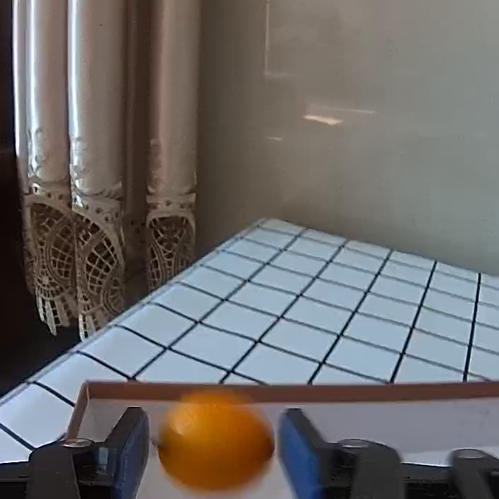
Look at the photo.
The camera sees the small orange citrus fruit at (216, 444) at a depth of 13.6 cm.
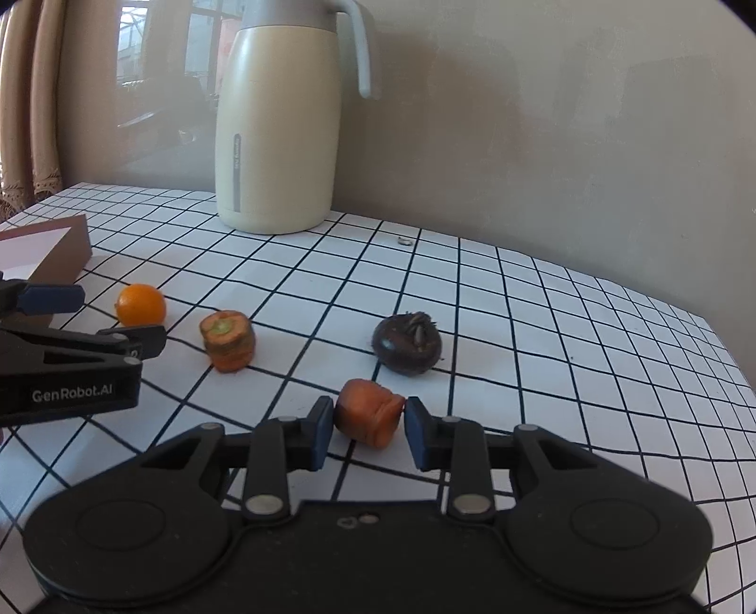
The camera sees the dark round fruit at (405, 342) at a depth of 20.5 cm.
